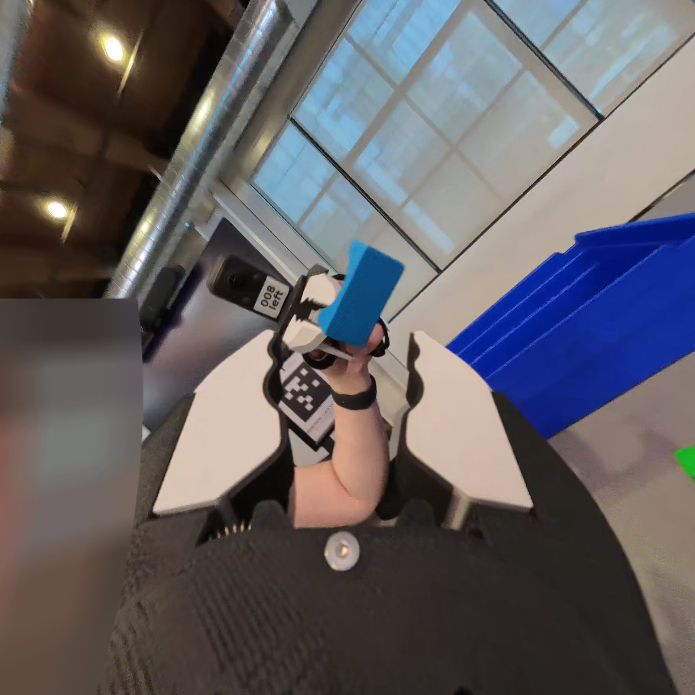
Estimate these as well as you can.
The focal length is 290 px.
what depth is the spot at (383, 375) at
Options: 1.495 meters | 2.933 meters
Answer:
2.933 meters
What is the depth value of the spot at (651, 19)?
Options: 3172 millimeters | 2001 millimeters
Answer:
2001 millimeters
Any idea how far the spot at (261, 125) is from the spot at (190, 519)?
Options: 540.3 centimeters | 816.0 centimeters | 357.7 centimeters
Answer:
357.7 centimeters
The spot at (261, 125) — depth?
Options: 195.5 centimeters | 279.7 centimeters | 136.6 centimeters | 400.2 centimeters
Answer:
279.7 centimeters
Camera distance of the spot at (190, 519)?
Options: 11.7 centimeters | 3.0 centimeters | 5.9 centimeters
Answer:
5.9 centimeters
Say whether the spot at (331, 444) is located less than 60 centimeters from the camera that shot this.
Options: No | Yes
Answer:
No
